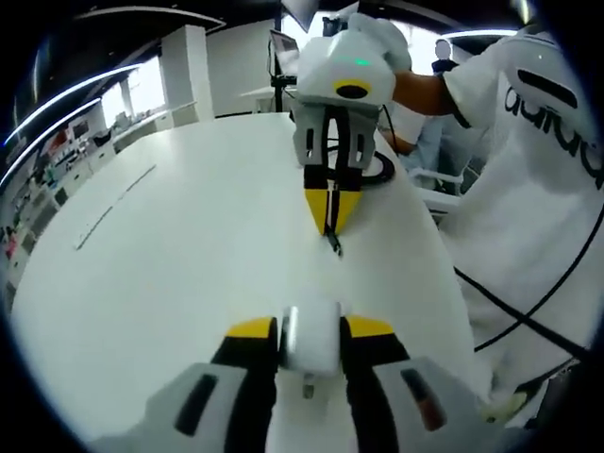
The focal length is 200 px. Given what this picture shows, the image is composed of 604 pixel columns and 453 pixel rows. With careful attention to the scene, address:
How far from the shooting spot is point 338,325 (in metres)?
0.101

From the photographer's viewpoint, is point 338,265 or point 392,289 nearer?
point 392,289

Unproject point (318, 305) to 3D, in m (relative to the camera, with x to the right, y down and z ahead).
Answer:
(0.007, 0.045, 0.108)

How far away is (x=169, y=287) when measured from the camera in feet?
0.500

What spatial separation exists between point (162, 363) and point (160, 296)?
0.220 ft

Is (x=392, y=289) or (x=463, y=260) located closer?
(x=392, y=289)

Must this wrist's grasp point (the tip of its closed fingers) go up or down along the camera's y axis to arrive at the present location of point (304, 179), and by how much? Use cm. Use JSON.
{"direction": "up", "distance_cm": 9.2}

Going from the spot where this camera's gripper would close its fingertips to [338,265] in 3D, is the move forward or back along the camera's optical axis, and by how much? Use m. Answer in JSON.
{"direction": "forward", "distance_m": 0.050}

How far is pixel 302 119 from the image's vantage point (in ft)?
0.513

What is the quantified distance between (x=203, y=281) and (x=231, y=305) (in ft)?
0.127

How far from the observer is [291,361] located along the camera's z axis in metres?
0.082

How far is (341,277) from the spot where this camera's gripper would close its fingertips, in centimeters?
5.2

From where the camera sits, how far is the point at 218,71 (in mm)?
3369

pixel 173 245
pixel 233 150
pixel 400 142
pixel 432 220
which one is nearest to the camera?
pixel 173 245

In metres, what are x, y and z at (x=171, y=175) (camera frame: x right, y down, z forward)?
(-0.270, -0.102, 0.324)

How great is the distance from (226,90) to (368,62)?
522.6 cm

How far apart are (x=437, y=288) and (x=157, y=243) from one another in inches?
12.16

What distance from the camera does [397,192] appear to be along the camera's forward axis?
0.258 meters

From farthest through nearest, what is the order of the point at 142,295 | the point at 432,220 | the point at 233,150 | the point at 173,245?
the point at 233,150, the point at 432,220, the point at 173,245, the point at 142,295

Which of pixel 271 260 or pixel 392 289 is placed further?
pixel 271 260

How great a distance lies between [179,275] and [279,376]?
0.133m

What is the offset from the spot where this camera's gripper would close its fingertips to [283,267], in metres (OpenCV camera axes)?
(-0.017, -0.014, 0.049)

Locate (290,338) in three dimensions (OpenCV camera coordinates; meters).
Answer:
(-0.008, 0.060, 0.094)

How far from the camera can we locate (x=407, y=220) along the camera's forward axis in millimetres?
217

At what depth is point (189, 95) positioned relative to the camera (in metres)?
2.861

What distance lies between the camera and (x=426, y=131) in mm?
670

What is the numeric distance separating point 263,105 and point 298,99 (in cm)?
223.1
